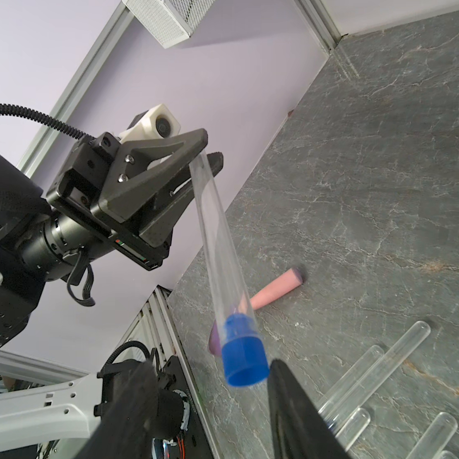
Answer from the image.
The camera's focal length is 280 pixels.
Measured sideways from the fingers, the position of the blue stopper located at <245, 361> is 11 mm to the right.
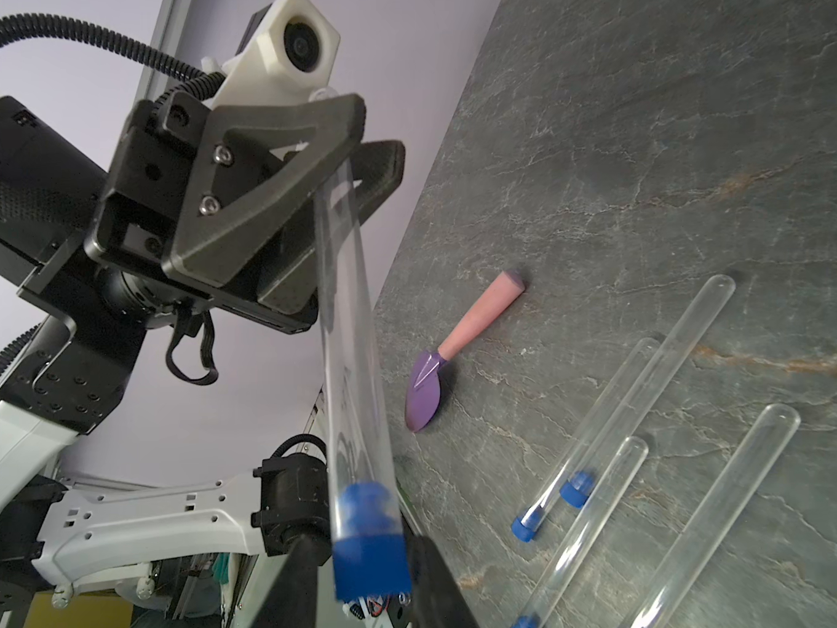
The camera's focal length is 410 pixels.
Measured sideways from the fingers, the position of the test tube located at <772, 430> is 203 mm to the right.
